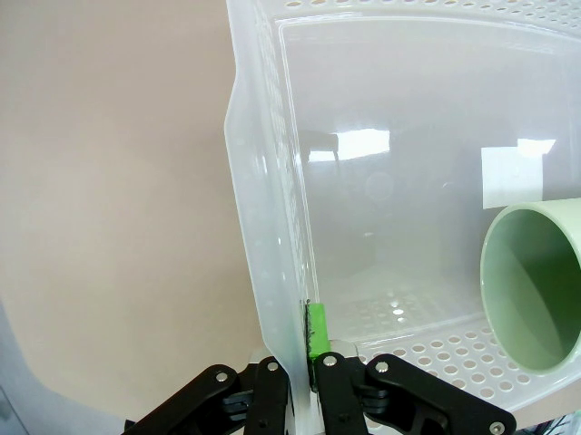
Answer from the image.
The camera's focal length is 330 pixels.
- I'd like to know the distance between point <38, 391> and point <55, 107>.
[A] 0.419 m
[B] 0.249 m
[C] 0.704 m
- A
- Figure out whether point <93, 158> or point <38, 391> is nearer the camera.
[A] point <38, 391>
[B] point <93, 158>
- B
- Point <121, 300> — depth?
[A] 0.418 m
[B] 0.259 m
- B
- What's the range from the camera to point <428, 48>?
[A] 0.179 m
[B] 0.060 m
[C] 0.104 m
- A
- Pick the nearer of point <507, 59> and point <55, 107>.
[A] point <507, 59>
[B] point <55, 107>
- A
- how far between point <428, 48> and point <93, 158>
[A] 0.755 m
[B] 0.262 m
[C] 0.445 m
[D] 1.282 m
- B
